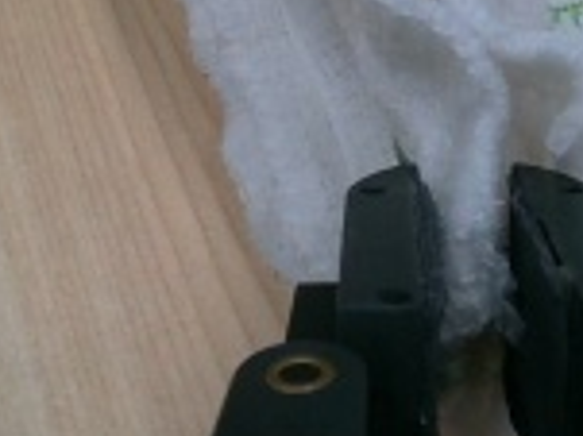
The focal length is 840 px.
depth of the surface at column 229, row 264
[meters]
around 0.121 m

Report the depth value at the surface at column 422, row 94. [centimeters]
around 9.4 cm

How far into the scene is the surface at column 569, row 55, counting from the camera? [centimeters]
around 9.0 cm

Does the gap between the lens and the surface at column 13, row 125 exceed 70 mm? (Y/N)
Y

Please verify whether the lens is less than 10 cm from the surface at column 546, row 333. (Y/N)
Y

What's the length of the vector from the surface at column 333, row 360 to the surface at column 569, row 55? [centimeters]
around 4.6 cm

